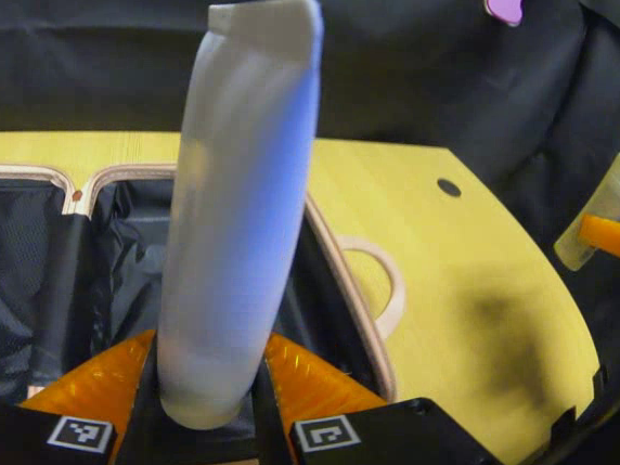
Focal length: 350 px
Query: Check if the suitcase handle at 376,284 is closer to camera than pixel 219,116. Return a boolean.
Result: False
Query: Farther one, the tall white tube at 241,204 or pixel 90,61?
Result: Pixel 90,61.
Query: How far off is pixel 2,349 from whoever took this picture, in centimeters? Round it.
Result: Approximately 15 cm.
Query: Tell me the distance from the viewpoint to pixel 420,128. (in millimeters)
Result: Approximately 644 mm.
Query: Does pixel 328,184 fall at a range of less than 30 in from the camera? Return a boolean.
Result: True
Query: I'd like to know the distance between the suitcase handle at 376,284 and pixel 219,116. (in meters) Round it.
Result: Approximately 0.34 m.
